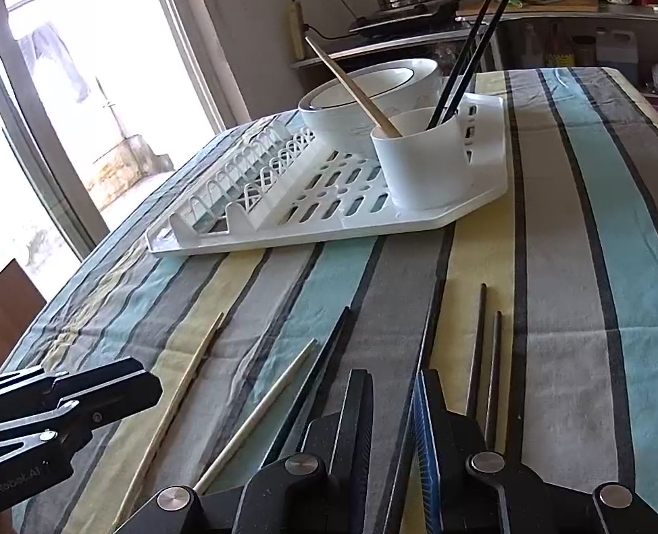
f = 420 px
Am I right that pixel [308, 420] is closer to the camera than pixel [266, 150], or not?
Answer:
Yes
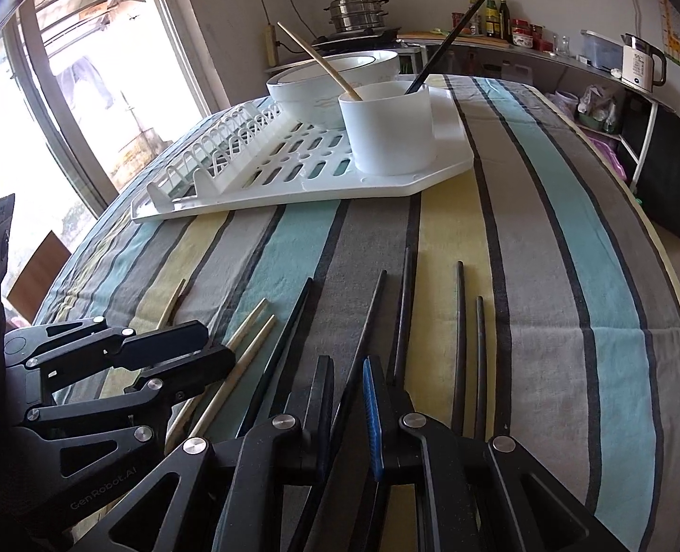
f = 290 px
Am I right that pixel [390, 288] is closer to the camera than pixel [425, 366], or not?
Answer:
No
